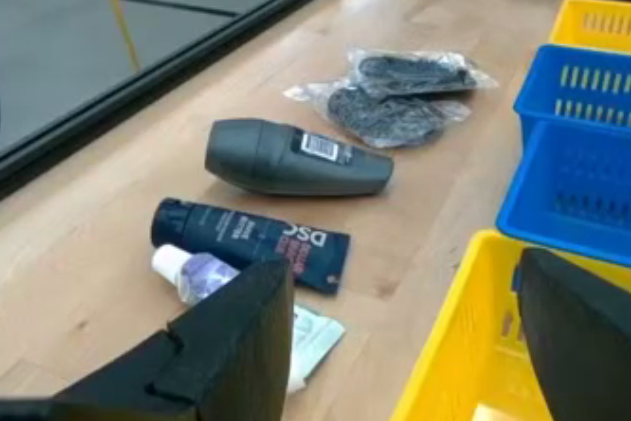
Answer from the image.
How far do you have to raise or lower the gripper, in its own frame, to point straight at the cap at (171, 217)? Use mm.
Down 83 millimeters.
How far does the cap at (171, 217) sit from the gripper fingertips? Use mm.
240 millimeters.
